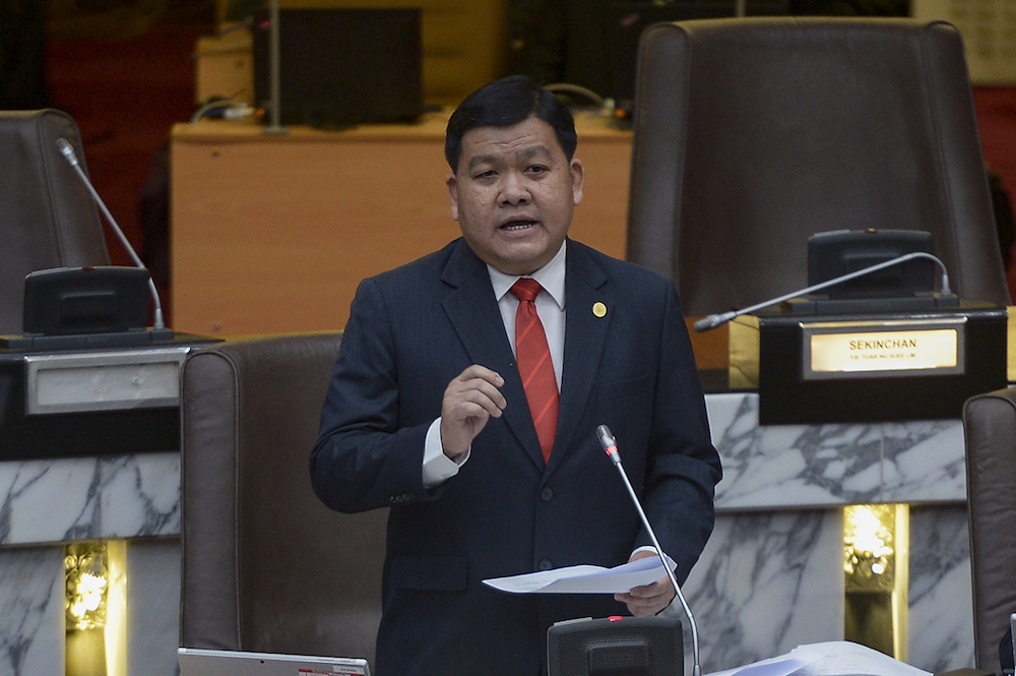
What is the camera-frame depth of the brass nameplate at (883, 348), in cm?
1223.7
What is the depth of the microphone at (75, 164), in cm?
1266.0
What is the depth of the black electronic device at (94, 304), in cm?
1212.3
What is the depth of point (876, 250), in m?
12.261
